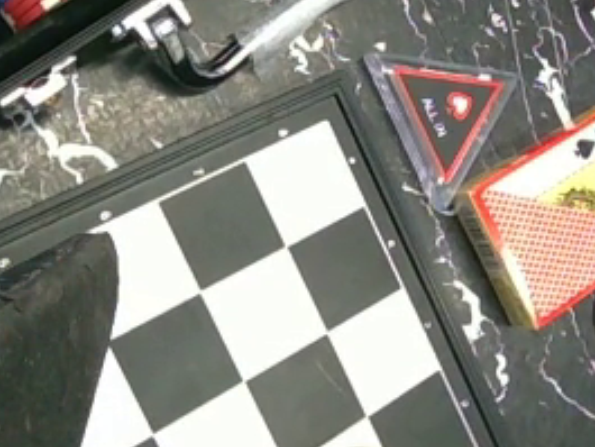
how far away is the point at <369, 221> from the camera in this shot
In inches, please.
13.4 in.
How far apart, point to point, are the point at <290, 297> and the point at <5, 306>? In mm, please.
218 mm.
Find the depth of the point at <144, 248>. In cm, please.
31.2 cm.
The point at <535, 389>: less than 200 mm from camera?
Nope.
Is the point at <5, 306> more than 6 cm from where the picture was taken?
Yep.
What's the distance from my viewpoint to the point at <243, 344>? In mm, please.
322 mm.
